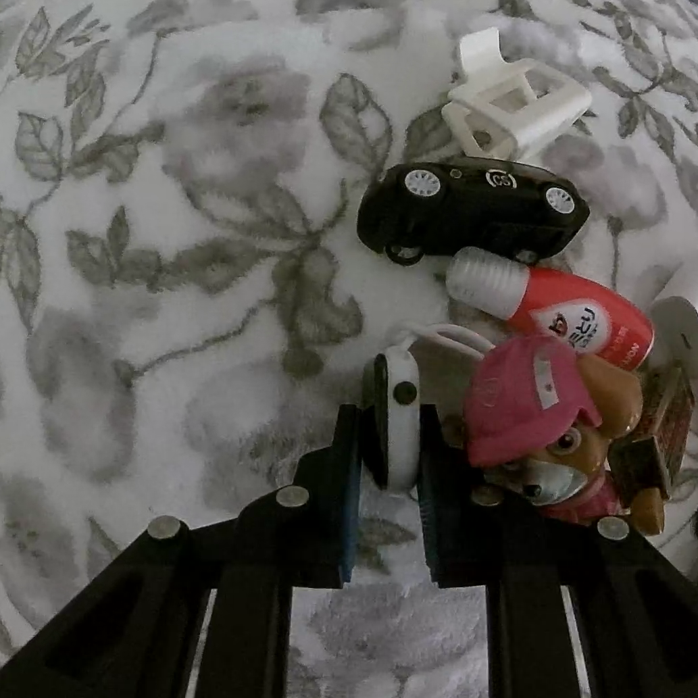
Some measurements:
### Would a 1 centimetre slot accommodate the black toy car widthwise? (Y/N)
N

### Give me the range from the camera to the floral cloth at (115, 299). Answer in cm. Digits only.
12.1

